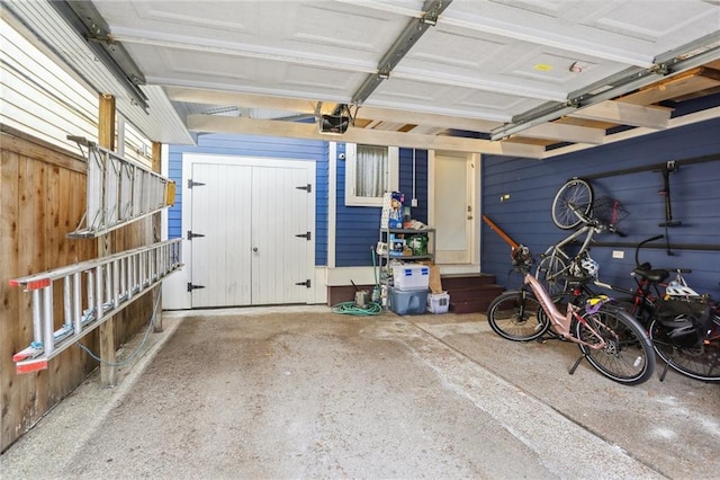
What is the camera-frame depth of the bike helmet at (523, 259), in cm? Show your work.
Edges: (521, 244), (521, 271)
Physical size across the view: about 32.0 cm
Size in pixels = 271 - 244 = 27 px
Focal length: about 350 px
Depth = focal length * physical size / size in pixels = 350 * 32.0 / 27 = 414.8 cm
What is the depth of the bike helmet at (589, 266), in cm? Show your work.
Edges: (581, 259), (598, 276)
Physical size across the view: about 27.1 cm
Size in pixels = sqrt((598 - 581)^2 + (276 - 259)^2) = 24 px
Depth = focal length * physical size / size in pixels = 350 * 27.1 / 24 = 395.2 cm
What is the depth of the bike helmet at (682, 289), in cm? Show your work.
Edges: (665, 293), (699, 295)
Physical size across the view: about 30.3 cm
Size in pixels = sqrt((699 - 665)^2 + (295 - 293)^2) = 34 px
Depth = focal length * physical size / size in pixels = 350 * 30.3 / 34 = 311.9 cm
